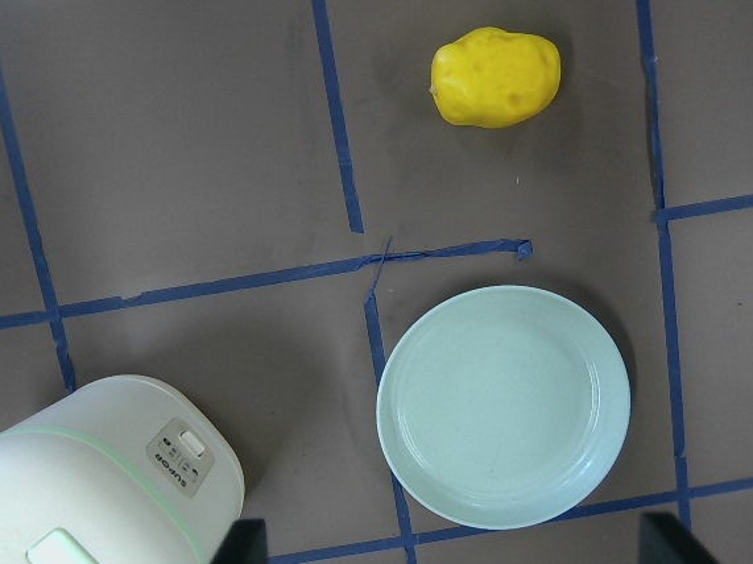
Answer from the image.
Question: Approach-axis distance from fingertips to the button located at (191, 440), please.
Answer: 10.1 in

Question: Which way, and how far, should the hand shift sideways to be centered on the button located at (191, 440)?
Answer: 6.2 in to the left

